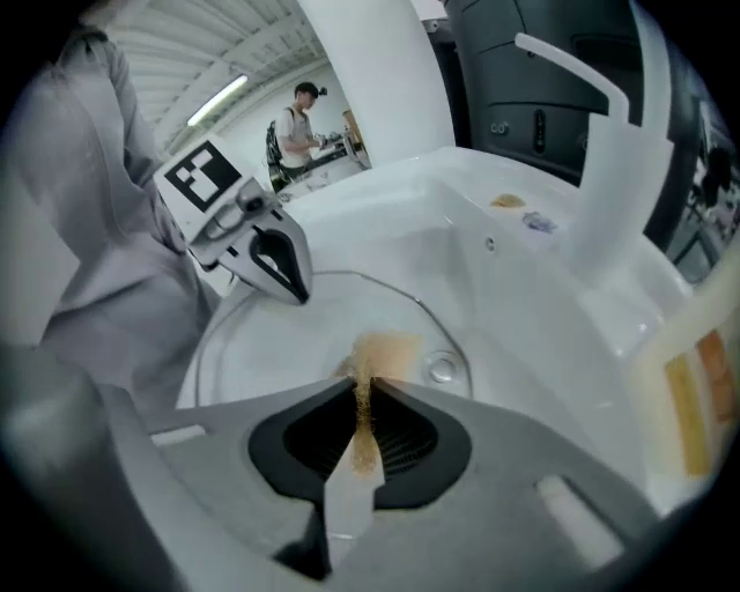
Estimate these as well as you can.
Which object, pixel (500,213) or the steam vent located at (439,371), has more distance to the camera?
the steam vent located at (439,371)
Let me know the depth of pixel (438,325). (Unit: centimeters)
26.7 centimeters
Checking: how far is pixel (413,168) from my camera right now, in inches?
14.3 inches
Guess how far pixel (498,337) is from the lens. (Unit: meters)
0.179 meters
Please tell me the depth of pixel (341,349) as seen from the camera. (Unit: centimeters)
27.3 centimeters
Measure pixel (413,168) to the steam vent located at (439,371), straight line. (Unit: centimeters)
43.3 centimeters
